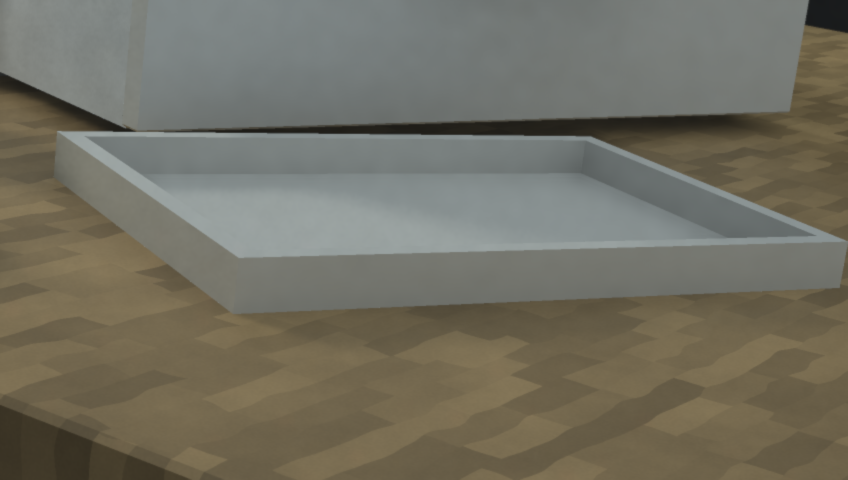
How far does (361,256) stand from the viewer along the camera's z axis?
1.866 ft

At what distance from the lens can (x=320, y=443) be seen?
0.46m

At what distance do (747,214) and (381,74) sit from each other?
18.3cm

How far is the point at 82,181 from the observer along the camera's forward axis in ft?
2.17

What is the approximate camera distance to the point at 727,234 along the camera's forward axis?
71.3 centimetres

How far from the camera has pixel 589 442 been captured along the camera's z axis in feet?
1.58

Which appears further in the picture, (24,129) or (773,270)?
(24,129)

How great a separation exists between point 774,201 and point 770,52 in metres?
0.17

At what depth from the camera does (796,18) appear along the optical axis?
37.87 inches

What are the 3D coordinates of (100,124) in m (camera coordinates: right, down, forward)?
(-0.136, -0.049, 0.788)

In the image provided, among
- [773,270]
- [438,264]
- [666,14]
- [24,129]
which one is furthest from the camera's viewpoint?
[666,14]

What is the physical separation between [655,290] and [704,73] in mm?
322

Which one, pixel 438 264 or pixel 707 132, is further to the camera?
pixel 707 132

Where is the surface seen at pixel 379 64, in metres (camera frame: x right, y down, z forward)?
(-0.019, -0.075, 0.801)

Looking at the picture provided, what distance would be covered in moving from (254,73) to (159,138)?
3.09 inches

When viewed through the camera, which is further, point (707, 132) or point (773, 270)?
point (707, 132)

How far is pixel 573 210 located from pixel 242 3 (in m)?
0.16

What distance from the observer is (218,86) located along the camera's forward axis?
0.75 meters

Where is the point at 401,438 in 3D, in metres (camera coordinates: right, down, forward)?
(-0.006, 0.050, 0.469)

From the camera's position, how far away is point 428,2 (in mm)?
809

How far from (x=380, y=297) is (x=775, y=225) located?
0.601 ft

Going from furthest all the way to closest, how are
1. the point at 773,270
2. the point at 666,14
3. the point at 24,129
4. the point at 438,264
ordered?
the point at 666,14
the point at 24,129
the point at 773,270
the point at 438,264

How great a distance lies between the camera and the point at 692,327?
1.964ft
